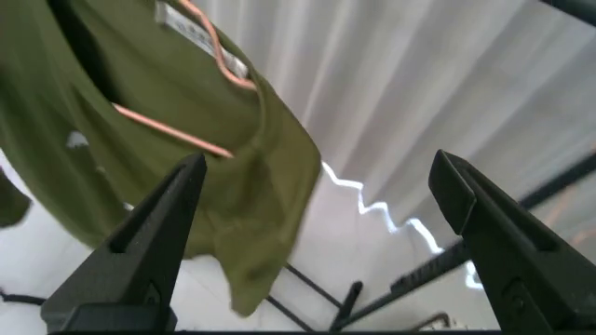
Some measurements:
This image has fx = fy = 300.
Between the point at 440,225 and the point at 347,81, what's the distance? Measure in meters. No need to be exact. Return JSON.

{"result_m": 0.76}

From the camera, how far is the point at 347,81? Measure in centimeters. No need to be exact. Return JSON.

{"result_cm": 119}

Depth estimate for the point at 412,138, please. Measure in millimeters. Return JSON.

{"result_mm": 1162}

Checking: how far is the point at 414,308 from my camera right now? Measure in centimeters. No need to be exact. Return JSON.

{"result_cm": 122}

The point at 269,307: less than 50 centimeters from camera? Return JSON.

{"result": false}

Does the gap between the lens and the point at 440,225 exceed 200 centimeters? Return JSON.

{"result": false}

